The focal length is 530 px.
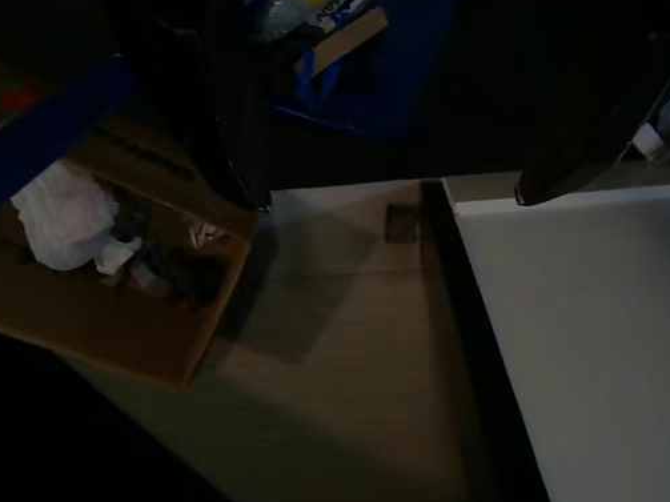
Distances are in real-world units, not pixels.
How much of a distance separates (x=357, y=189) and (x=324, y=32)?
8.62 inches

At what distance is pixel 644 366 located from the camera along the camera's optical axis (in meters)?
0.44

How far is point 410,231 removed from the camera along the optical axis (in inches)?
30.42

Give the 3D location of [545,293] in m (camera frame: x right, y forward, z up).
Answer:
(0.211, 0.529, -0.043)

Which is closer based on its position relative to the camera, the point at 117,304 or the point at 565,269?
the point at 565,269

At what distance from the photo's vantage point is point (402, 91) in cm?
67.5

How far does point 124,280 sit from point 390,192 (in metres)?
0.41

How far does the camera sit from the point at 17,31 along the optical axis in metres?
0.64

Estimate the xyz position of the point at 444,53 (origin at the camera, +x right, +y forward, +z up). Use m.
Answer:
(0.133, 0.655, 0.240)

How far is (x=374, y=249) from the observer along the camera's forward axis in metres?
0.81

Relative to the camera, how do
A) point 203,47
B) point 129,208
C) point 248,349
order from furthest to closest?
point 248,349 > point 129,208 > point 203,47

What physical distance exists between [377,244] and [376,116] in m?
0.20

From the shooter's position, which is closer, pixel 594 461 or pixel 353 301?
pixel 594 461

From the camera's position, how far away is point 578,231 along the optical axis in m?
0.62

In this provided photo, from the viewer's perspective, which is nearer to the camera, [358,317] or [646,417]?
[646,417]

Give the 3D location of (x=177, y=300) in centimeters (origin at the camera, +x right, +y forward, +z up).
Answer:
(-23.4, 79.2, -7.3)

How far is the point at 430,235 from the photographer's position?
663mm

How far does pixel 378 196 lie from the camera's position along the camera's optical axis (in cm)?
76.0

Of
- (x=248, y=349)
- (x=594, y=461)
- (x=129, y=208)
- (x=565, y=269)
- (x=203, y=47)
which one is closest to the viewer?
(x=203, y=47)

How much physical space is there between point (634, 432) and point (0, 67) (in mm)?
757

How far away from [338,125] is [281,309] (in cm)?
33.5

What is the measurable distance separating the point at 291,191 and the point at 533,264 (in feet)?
1.15

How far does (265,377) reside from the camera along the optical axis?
93.5cm
